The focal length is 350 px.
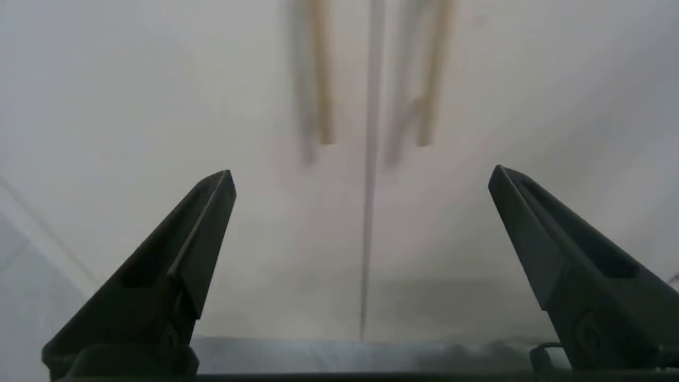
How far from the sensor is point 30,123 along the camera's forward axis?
0.304 m

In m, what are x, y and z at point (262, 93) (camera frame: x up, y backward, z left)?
(0.082, -0.280, 0.061)

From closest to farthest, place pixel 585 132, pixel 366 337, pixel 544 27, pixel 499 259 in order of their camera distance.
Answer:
pixel 544 27 < pixel 585 132 < pixel 499 259 < pixel 366 337

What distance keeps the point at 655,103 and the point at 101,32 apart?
1.418 ft

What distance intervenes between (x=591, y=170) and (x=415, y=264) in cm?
21.9

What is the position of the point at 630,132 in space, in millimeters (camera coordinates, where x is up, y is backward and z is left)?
(56, -298, -255)

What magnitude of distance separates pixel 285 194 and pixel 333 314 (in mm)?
273

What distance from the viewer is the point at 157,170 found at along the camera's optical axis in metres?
0.341

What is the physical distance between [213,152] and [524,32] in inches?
10.67

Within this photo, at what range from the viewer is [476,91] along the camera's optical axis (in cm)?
27.4

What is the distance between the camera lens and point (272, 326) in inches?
22.79

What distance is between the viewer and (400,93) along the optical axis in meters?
0.278

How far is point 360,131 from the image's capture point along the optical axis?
30.4 centimetres

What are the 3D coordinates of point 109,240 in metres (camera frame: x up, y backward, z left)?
(-0.054, -0.419, 0.278)

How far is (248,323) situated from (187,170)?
0.330 m

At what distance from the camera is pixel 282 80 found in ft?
0.892

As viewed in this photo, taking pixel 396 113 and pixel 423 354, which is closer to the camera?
pixel 396 113

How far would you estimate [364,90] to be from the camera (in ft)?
0.908

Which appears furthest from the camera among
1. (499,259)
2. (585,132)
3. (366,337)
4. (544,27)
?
(366,337)

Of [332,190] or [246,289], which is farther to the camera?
[246,289]

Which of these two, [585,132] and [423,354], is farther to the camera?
[423,354]

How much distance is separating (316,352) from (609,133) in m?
0.663

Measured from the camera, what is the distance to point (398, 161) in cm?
32.8
